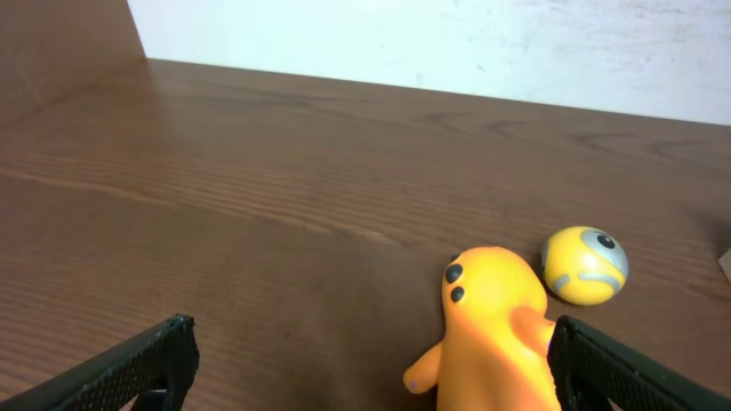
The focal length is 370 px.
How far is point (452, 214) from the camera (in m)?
0.36
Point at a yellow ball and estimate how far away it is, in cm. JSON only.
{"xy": [583, 255], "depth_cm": 25.5}
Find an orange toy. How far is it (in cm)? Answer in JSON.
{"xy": [486, 364], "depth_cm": 18.8}
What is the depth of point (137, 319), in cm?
26.4
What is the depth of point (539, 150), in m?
0.46
